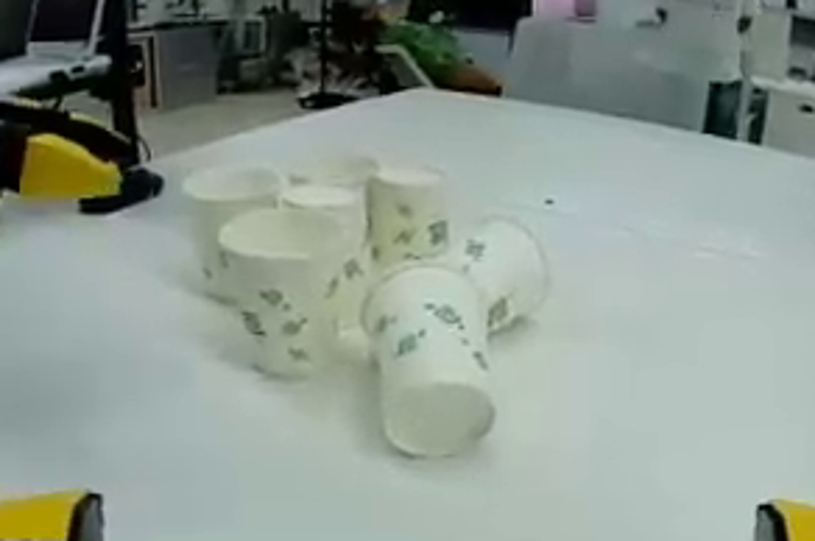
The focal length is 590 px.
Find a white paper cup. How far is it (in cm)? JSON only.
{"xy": [274, 285], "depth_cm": 30.8}
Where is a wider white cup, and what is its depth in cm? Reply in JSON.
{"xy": [406, 196], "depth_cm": 41.3}
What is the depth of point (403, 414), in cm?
26.3
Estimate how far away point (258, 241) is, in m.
0.341
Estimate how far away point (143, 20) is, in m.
4.849
